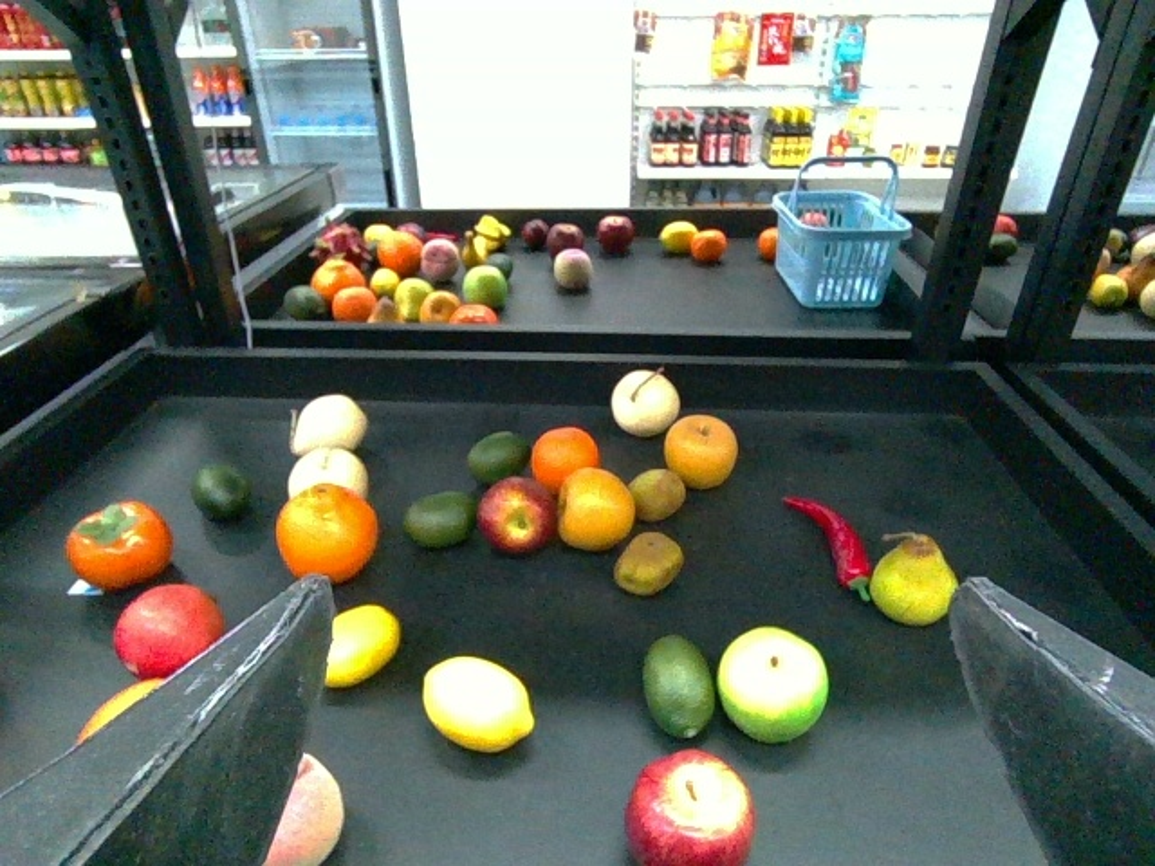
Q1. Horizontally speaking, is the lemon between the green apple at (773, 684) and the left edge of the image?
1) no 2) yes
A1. 2) yes

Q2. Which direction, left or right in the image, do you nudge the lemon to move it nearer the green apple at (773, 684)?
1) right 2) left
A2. 1) right

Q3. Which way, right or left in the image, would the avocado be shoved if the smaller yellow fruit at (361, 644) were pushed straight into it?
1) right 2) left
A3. 1) right

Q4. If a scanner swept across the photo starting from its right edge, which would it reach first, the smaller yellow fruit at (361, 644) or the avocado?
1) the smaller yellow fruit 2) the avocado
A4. 2) the avocado

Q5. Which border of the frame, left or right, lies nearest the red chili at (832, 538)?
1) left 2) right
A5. 2) right

